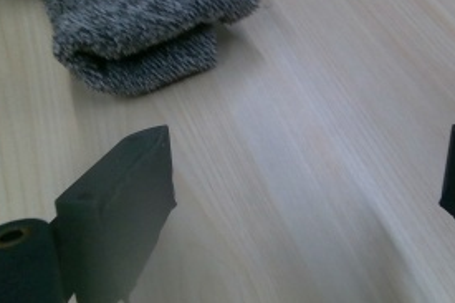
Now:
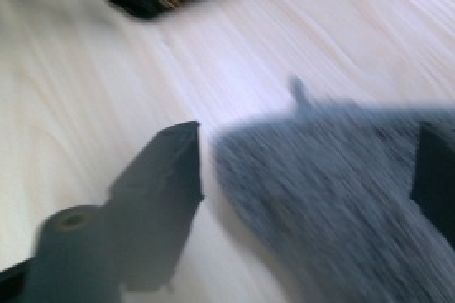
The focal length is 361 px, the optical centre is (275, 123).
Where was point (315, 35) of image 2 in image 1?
[431, 9]
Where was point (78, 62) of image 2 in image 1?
hidden
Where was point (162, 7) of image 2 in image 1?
out of view
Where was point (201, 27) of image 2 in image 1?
out of view
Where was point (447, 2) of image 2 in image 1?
out of view
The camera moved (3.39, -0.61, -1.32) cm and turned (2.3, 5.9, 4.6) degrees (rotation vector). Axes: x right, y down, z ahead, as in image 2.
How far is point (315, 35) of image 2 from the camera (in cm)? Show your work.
Same point in image 1: (431, 9)
Lens distortion: small
Without the rotation = (431, 9) rotated by (-2.3, -5.9, -4.6) degrees = (379, 18)
Parallax in x = 379 − 315 = 64 px
Pixels from centre = 379 − 275 = 104 px
Depth = (focal length × move right − pixels from centre × move ahead) ÷ parallax = (361 × 3.39 − 104 × (-1.32)) ÷ 64 = (1223.79 − (-137.28)) ÷ 64 = 1361.07 ÷ 64 = 21.3 cm
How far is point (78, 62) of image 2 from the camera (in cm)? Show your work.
Same point in image 1: hidden, so can't triangulate
Depth ≈ 20.2 cm
